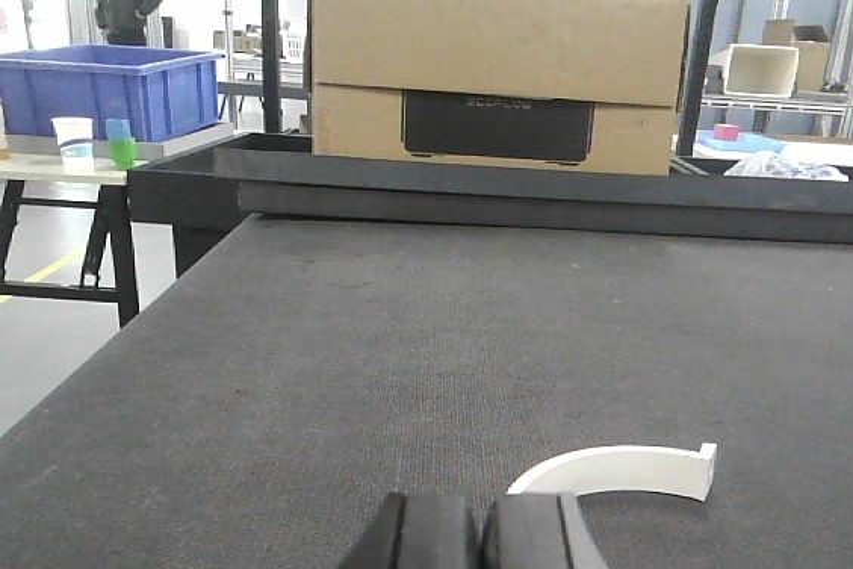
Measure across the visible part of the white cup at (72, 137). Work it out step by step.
Physical size ≈ 9.1 cm
Edges: (72, 117), (72, 170)
Apparent size = 170 − 117 = 53 px
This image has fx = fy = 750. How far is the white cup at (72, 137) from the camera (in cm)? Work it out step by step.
Depth = focal length × physical size / apparent size = 750 × 9.1 / 53 = 128.8 cm
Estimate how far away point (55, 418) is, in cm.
44.6
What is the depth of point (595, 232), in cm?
94.6
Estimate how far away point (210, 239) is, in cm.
132.0
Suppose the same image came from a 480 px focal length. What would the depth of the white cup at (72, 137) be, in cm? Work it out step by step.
Depth = focal length × physical size / apparent size = 480 × 9.1 / 53 = 82.4 cm
